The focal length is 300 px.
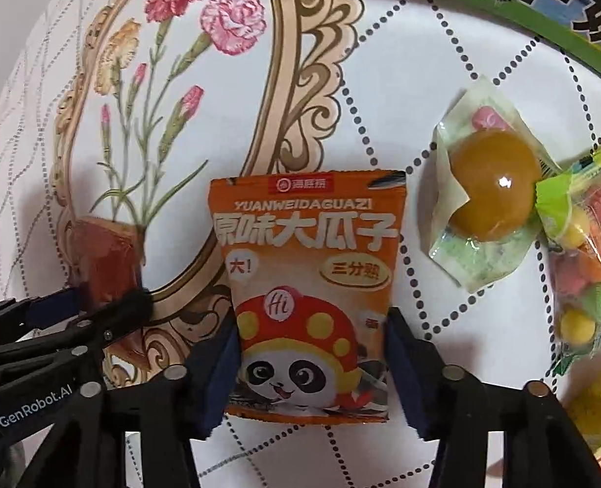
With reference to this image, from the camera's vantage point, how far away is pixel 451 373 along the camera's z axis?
7.2 centimetres

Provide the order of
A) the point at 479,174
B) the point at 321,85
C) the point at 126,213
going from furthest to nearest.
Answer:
the point at 126,213
the point at 321,85
the point at 479,174

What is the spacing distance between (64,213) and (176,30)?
0.131 metres

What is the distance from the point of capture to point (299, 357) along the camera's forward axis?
10.1 centimetres

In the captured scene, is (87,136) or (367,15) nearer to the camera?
(367,15)

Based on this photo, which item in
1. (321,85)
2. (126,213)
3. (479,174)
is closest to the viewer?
(479,174)

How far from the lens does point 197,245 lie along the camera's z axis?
132mm

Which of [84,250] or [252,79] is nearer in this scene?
[252,79]

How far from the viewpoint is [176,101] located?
128 mm

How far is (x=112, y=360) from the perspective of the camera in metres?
0.159

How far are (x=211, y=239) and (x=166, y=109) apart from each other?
0.069 meters

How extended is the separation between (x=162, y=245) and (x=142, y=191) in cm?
3.0

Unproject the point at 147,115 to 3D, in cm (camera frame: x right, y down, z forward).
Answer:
(-7.9, -6.5, 13.2)

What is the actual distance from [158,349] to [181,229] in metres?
0.070

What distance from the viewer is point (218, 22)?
118mm

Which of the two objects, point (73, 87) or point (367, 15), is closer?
point (367, 15)

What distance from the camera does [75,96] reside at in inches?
5.64

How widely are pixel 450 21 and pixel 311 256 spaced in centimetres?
11.9

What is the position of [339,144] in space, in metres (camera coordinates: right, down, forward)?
(0.015, -0.039, 0.113)

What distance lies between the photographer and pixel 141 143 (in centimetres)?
13.4

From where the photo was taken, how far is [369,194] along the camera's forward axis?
0.306ft

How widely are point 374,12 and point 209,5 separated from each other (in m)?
0.086

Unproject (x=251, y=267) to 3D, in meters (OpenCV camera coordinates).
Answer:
(-0.017, 0.008, 0.101)
